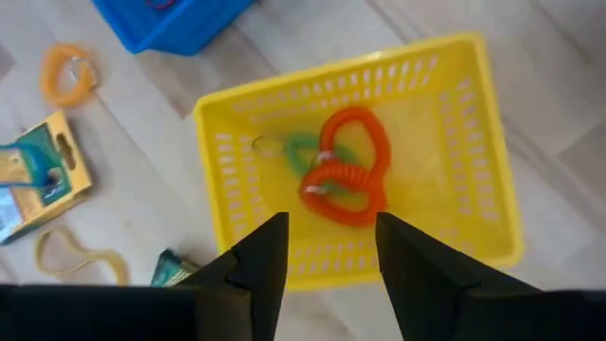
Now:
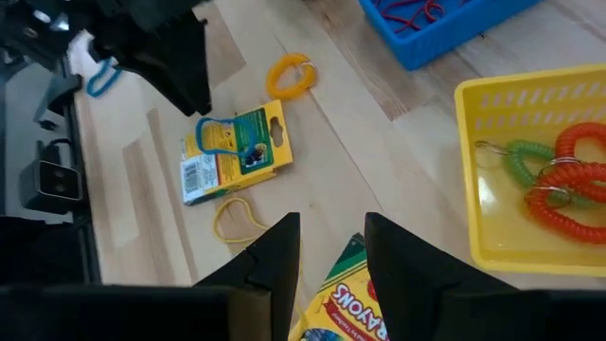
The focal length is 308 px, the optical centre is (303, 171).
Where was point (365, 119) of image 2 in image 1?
[158, 121]
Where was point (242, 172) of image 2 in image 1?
[44, 204]
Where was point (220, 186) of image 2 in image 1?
[25, 222]
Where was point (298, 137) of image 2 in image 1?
[97, 151]
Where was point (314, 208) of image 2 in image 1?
[129, 226]
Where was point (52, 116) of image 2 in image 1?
out of view
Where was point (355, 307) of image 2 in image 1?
hidden
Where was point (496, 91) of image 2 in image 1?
[238, 101]
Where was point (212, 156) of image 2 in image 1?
[6, 190]
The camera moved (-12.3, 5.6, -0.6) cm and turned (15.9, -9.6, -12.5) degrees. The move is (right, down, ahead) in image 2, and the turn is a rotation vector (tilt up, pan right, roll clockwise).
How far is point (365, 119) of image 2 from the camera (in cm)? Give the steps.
In image 1: (158, 121)
Lens distortion: small
Without the rotation = (158, 121) rotated by (-15.9, 9.6, 12.5) degrees = (223, 184)
Shift in x = 223 - 365 = -142 px
Pixels from centre = 223 - 303 = -80 px
Depth = (focal length · move right - pixels from centre · move ahead) / shift = (308 · (-12.3) - (-80) · (-0.6)) / (-142) = (-3788.4 - 48) / (-142) = -3836.4 / (-142) = 27.0 cm
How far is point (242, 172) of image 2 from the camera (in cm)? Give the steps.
In image 1: (44, 204)
Lens distortion: small
Without the rotation = (44, 204) rotated by (-15.9, 9.6, 12.5) degrees = (104, 236)
Shift in x = 104 - 242 = -138 px
Pixels from centre = 104 - 303 = -199 px
Depth = (focal length · move right - pixels from centre · move ahead) / shift = (308 · (-12.3) - (-199) · (-0.6)) / (-138) = (-3788.4 - 119.4) / (-138) = -3907.8 / (-138) = 28.3 cm
